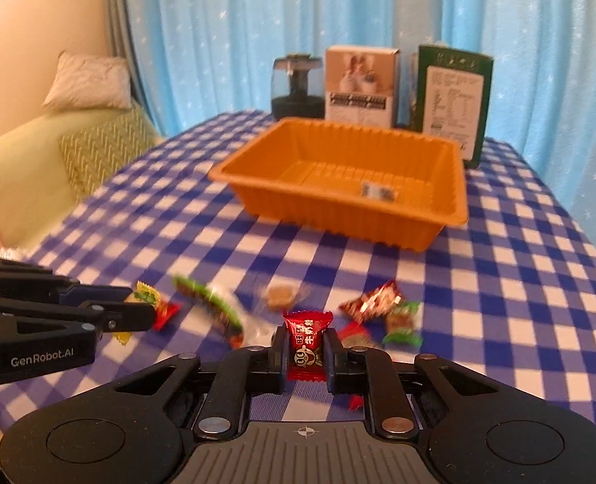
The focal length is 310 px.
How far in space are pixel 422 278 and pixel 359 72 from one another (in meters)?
0.43

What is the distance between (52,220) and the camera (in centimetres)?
105.5

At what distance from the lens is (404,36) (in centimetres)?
60.2

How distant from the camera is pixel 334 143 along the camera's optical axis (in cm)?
46.0

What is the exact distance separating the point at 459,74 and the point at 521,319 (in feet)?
1.24

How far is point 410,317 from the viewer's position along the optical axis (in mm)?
231

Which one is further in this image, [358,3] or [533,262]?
[358,3]

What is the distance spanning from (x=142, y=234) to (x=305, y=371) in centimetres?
32.2

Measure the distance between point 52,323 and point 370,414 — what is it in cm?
13.2

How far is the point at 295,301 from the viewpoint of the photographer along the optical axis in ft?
0.88

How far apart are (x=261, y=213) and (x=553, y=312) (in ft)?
1.13

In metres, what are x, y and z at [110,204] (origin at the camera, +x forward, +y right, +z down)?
(0.439, -0.302, -0.064)

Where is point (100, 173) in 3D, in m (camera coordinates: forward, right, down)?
(1.075, -0.806, -0.291)

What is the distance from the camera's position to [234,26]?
904 mm

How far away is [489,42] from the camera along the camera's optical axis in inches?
20.86

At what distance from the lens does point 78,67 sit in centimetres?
104.5

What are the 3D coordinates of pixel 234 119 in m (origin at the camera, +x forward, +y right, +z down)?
(0.773, -0.168, -0.326)

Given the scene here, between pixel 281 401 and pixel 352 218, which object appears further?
pixel 352 218

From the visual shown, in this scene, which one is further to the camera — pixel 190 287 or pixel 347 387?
pixel 190 287

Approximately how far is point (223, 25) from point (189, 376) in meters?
1.19

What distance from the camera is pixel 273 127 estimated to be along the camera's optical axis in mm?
452

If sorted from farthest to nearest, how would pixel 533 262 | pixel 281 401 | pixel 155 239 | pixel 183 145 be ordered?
1. pixel 183 145
2. pixel 155 239
3. pixel 533 262
4. pixel 281 401

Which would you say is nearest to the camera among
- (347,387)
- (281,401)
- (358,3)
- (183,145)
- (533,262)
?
(347,387)
